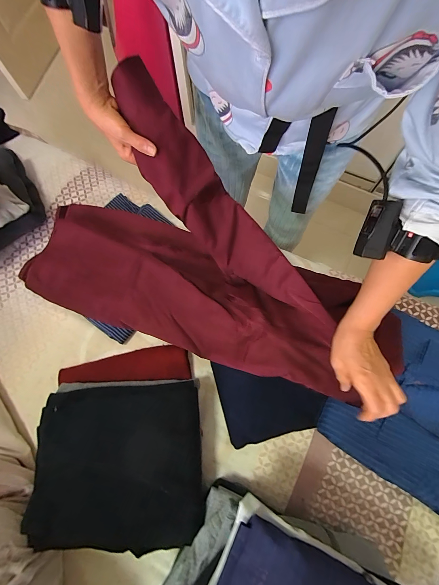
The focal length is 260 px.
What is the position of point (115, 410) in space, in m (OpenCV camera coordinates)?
(-0.185, 0.209, 0.466)

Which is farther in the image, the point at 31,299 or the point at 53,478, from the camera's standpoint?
the point at 31,299

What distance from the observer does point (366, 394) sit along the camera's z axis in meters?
0.352

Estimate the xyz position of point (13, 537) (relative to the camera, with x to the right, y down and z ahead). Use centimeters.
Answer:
(-29.3, 34.8, 37.3)

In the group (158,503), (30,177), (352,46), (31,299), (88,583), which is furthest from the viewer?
(30,177)

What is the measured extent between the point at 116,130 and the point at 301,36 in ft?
1.024

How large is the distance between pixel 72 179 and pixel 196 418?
67.8cm

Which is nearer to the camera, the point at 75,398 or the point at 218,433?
the point at 75,398

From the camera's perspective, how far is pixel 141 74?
1.344ft

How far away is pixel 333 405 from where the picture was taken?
0.479m

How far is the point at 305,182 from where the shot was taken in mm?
528

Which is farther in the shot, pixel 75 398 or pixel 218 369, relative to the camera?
pixel 218 369

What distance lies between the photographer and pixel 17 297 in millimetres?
600

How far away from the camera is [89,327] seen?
1.890 ft

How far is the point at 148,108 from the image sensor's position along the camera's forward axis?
1.352 ft

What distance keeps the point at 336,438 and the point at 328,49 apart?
1.718 feet

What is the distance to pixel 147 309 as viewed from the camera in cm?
52.3

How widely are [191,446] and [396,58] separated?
540 millimetres

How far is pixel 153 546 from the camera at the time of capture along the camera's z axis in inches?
16.29

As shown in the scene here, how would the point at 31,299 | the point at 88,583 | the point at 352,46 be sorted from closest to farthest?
the point at 352,46
the point at 88,583
the point at 31,299

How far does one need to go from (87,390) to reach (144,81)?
524mm

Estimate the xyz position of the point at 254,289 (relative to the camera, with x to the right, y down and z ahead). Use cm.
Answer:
(7.0, -0.5, 53.5)

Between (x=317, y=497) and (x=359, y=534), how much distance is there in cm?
8.5
